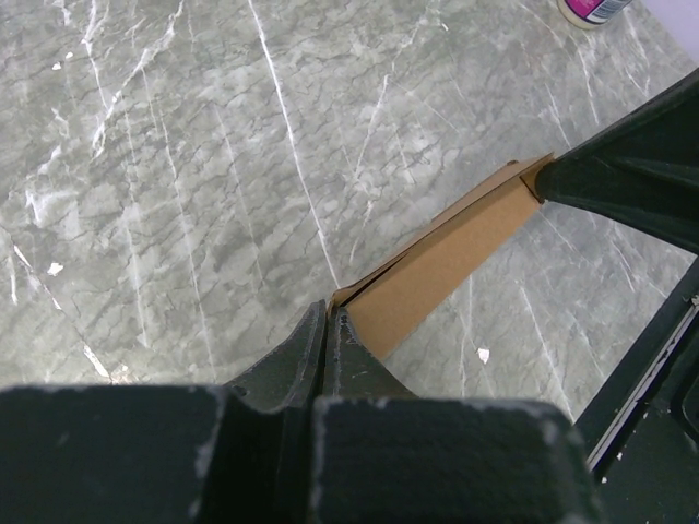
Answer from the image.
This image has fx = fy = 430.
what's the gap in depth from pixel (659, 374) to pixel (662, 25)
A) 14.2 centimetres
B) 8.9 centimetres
A) 14.2 centimetres
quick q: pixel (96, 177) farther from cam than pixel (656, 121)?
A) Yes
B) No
A) Yes
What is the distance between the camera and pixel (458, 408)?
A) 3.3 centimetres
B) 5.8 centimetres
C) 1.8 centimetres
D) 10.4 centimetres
A) 3.3 centimetres
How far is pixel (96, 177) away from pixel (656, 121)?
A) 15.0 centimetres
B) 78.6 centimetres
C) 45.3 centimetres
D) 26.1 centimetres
D) 26.1 centimetres
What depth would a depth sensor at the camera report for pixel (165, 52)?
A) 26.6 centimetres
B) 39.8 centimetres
A) 26.6 centimetres
